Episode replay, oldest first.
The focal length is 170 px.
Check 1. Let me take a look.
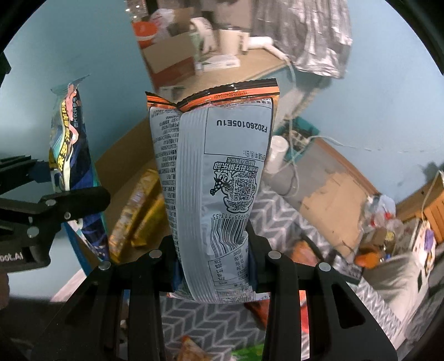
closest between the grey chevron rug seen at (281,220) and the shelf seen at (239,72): the grey chevron rug
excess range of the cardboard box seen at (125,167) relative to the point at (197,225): 274 mm
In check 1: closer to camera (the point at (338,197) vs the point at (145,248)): the point at (145,248)
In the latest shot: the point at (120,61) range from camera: 235 mm
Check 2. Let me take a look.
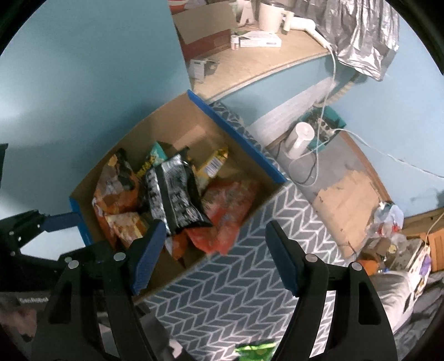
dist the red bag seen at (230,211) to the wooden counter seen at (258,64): 394 mm
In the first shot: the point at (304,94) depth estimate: 996 mm
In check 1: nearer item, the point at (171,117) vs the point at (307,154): the point at (171,117)
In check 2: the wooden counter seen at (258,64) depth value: 372 mm
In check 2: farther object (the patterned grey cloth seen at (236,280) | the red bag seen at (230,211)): the patterned grey cloth
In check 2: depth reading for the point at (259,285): 262 mm
